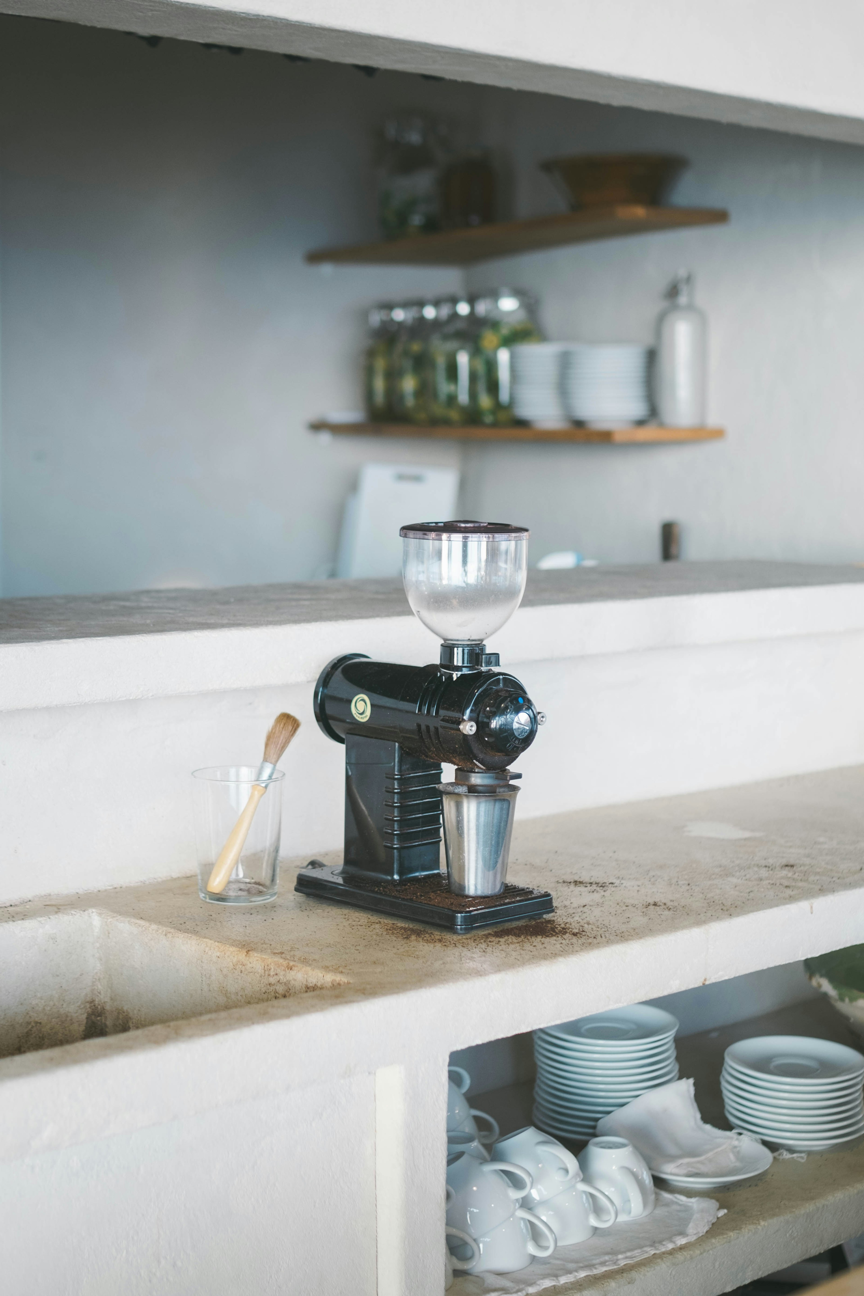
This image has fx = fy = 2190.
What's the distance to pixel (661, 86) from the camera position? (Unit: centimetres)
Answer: Roughly 238.3 cm.
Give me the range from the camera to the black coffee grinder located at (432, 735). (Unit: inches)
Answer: Its depth is about 79.0 in.
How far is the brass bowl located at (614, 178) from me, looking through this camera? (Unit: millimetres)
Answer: The depth is 3842 mm.
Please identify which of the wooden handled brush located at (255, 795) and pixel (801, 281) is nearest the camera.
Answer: Looks like the wooden handled brush located at (255, 795).
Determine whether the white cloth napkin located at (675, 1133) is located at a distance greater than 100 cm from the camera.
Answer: yes
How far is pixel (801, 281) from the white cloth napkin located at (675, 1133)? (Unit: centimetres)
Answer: 180.5 cm
